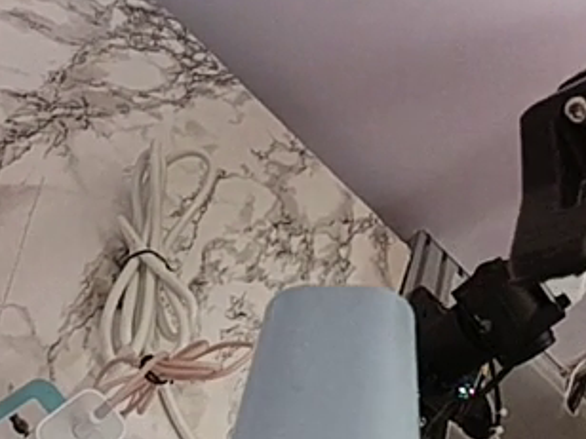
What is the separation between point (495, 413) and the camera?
61.6 centimetres

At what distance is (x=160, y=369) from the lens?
29.8cm

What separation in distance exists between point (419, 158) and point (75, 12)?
411mm

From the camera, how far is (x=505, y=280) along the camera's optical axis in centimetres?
49.5

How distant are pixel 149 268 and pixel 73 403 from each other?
0.152 m

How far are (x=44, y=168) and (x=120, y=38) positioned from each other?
216mm

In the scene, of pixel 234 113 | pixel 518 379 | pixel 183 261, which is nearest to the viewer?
pixel 183 261

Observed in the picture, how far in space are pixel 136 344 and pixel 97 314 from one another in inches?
1.44

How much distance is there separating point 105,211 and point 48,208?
0.046 meters

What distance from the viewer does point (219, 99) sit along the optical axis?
0.651m

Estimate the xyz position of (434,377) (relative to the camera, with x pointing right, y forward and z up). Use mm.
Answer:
(125, 555, -143)

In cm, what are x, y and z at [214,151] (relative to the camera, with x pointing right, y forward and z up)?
(-7.3, 58.7, 6.3)

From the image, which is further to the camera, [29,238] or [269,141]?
[269,141]

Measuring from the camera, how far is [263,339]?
103 mm

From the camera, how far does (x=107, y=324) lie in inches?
14.50

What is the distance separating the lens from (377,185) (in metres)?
0.755

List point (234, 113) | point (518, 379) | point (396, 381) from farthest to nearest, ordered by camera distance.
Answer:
point (518, 379), point (234, 113), point (396, 381)

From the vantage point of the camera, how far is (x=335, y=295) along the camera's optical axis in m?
0.108

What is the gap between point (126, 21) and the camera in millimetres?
622

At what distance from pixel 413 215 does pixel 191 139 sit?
0.310m

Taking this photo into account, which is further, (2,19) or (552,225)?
(2,19)

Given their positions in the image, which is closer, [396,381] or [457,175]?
[396,381]

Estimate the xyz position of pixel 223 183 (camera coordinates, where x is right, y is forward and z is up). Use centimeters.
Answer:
(-6.1, 56.5, 3.2)
